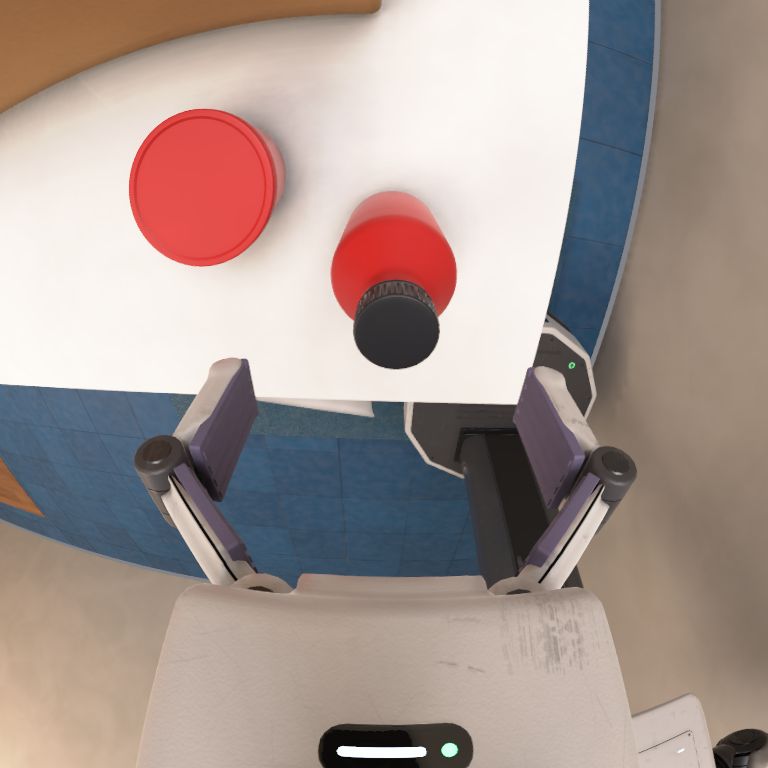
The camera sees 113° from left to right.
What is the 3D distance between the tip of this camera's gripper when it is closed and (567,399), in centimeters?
6.1

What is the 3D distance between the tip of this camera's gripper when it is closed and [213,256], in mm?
191

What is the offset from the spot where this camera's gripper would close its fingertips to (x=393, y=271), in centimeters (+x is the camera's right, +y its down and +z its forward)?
(0.3, -5.7, 5.0)

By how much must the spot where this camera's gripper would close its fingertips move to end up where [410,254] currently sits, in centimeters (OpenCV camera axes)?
(1.2, -6.8, 5.6)

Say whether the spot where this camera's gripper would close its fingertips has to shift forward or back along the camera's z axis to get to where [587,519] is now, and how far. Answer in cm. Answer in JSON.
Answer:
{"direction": "back", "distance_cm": 5.3}

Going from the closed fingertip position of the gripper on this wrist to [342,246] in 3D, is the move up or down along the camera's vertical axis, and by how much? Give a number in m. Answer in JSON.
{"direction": "up", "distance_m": 0.079}

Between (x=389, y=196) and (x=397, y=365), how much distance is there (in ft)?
0.500

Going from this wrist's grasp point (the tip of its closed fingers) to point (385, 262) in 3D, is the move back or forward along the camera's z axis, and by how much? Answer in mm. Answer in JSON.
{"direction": "forward", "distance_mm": 54}

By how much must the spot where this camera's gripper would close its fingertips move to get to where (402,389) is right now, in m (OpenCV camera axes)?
(0.018, 0.004, 0.274)

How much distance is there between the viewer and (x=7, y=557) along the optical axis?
6.889ft

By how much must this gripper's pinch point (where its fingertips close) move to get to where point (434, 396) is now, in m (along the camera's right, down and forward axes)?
(0.053, 0.012, 0.279)

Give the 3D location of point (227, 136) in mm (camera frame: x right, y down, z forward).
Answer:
(-100, -159, 200)

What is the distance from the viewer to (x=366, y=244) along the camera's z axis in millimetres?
197

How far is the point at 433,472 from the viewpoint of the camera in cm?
159.3

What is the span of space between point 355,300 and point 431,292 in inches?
1.61

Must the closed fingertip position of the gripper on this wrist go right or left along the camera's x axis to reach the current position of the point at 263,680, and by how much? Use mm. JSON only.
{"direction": "left", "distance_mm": 17}

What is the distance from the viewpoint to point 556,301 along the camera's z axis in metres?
1.128

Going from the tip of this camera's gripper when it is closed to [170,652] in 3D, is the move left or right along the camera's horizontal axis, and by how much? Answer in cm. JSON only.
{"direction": "left", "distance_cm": 3.2}

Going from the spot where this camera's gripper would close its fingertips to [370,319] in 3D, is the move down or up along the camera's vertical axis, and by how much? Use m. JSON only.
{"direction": "up", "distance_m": 0.029}

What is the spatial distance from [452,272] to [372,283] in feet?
0.176
